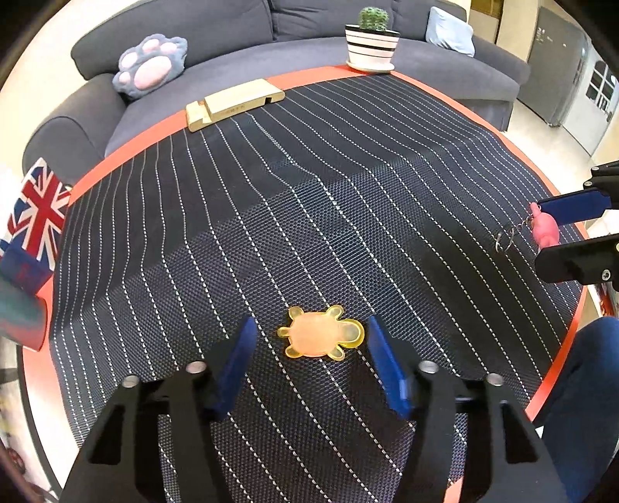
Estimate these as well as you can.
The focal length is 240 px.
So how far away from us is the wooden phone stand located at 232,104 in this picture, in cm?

It's 23.5cm away.

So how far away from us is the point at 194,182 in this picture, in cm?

It's 18.9cm away.

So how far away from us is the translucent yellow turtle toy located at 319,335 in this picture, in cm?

It's 11.5cm away.

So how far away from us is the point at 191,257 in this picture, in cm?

It's 14.3cm away.

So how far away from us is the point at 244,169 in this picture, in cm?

It's 19.1cm away.

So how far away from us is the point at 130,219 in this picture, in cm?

It's 17.4cm away.

